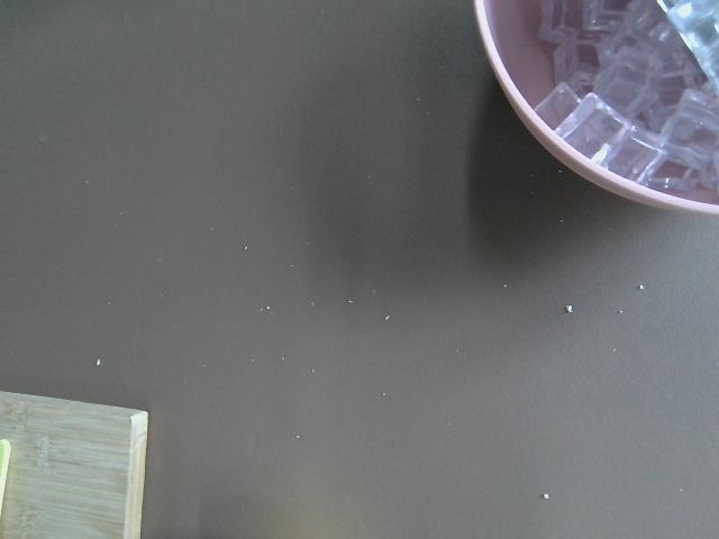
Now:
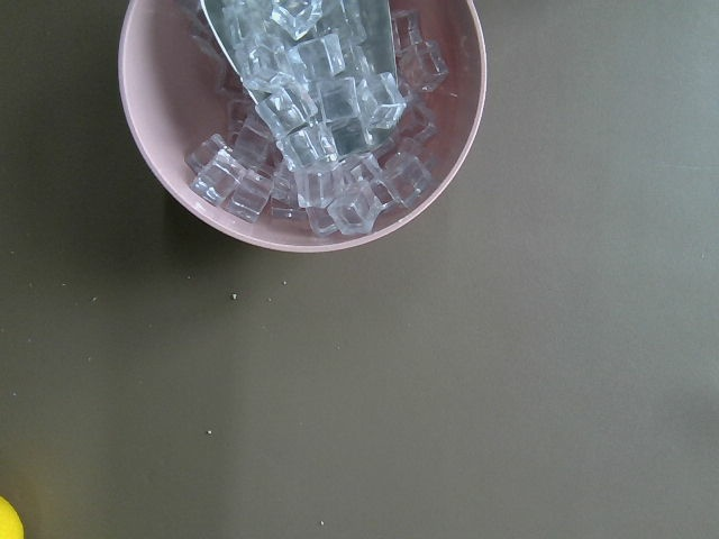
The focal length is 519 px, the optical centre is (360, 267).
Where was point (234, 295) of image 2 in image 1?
[568, 307]
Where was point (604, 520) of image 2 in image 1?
out of view
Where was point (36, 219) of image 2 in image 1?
[316, 225]
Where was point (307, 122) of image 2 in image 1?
out of view
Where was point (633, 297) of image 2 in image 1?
out of view
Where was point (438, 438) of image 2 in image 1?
out of view
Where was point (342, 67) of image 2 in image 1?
out of view
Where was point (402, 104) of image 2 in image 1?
out of view
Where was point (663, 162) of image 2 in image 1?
out of view
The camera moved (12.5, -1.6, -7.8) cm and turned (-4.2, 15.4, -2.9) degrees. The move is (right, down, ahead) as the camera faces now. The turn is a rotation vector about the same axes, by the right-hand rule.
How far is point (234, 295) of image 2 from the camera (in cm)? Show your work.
In image 1: (568, 307)
Lens distortion: small
Without the rotation = (568, 307) rotated by (4.2, -15.4, 2.9) degrees = (417, 274)
Parallax in x = 417 − 234 = 183 px
Pixels from centre = 417 − 360 = 57 px
Depth = (focal length × move right − pixels from centre × move ahead) / parallax = (519 × 12.5 − 57 × (-7.8)) / 183 = (6487.5 − (-444.6)) / 183 = 6932.1 / 183 = 37.9 cm
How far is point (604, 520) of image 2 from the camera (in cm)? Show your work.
In image 1: out of view, so can't triangulate
Depth ≈ 39.4 cm
